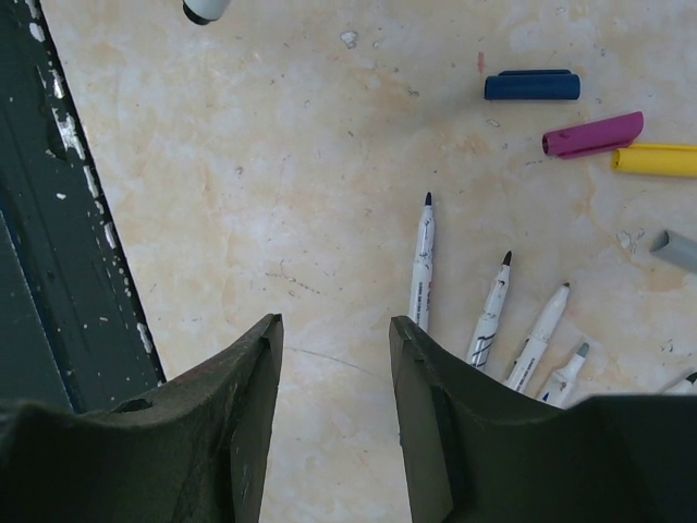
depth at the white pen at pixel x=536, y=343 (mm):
211
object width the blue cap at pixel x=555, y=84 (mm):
14
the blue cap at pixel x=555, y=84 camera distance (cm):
20
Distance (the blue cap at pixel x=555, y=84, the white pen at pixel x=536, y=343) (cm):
12
